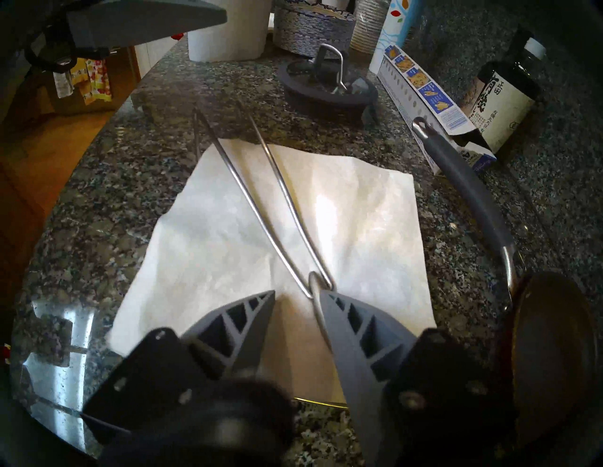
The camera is 16.5 cm above the work surface.
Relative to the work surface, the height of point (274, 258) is 3.8 cm.
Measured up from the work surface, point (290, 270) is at 4.1 cm.
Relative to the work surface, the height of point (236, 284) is 3.8 cm.
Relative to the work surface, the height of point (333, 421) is 0.0 cm.
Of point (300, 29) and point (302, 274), point (300, 29) is higher.
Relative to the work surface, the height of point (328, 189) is 4.6 cm.
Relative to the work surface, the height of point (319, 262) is 4.2 cm.
